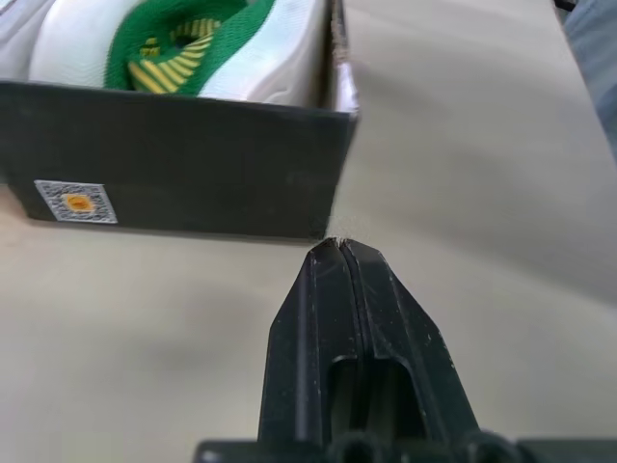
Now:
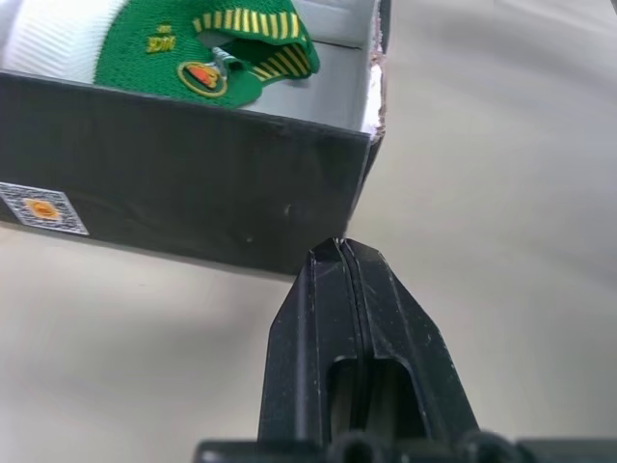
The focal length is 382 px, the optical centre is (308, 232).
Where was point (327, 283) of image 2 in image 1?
on the gripper
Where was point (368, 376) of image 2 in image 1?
on the gripper
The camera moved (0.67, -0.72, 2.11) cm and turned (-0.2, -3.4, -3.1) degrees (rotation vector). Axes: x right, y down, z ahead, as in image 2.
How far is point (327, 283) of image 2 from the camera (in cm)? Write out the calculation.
Match in image 1: it moves with the camera, so can't triangulate
Depth by eye ≈ 7.2 cm
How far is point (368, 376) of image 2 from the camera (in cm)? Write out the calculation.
Match in image 1: it moves with the camera, so can't triangulate
Depth by eye ≈ 6.0 cm
